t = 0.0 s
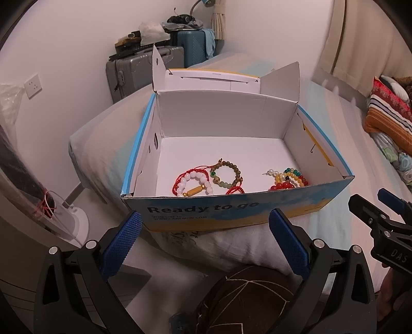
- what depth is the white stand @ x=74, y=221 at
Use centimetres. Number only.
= 66.0
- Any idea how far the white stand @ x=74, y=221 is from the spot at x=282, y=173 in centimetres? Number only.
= 103.6
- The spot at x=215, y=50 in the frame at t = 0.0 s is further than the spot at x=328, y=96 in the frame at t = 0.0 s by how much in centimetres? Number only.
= 36.5
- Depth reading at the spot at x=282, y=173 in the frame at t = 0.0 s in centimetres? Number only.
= 31.3
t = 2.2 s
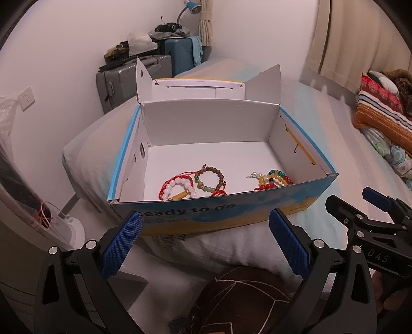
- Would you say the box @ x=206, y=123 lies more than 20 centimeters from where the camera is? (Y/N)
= Y
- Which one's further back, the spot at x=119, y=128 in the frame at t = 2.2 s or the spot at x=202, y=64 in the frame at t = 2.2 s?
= spot at x=202, y=64 in the frame at t = 2.2 s
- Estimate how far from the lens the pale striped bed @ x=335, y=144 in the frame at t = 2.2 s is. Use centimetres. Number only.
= 48.5
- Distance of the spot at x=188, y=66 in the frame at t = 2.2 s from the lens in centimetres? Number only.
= 101.2
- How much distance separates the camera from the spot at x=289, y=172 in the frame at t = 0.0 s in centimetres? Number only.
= 31.6
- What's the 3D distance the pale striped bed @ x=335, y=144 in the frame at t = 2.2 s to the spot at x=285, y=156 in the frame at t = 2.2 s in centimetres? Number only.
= 37.4
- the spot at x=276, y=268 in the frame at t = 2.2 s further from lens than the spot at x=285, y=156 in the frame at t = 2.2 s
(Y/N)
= N
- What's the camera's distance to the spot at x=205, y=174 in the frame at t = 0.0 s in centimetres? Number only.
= 30.7
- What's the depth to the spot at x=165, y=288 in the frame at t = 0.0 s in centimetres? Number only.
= 57.2
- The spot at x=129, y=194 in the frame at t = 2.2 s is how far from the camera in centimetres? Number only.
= 21.1
